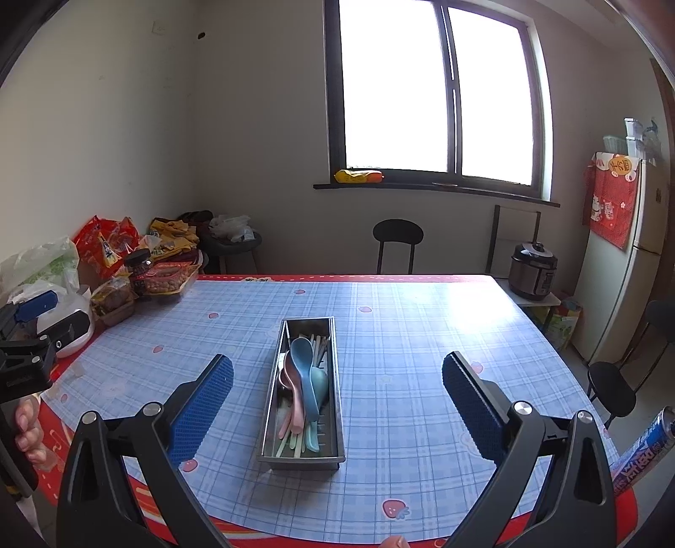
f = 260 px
Question: Is the long metal utensil tray at pixel (335, 392) further away from the camera than the blue spoon at pixel (302, 358)? True or false?
Answer: false

Question: Estimate the distance from the camera to the spot at pixel (555, 226).
Answer: roughly 48.9 in

Question: What is the true 3D distance from the long metal utensil tray at pixel (335, 392) to the blue spoon at pixel (302, 358)?
Answer: roughly 3.7 in

Question: Compute the depth of the spot at pixel (204, 315) in camera coordinates.
Answer: roughly 22.1 in

Question: What's the camera's distance to the spot at pixel (352, 358)?
Answer: roughly 16.9 in

Question: So how far away from us is the spot at pixel (445, 178) in this picture?
Answer: roughly 52.5 in

Question: Is the spot at pixel (287, 377) nearer the camera than the spot at pixel (279, 210), or is it the reverse?
Answer: the spot at pixel (287, 377)

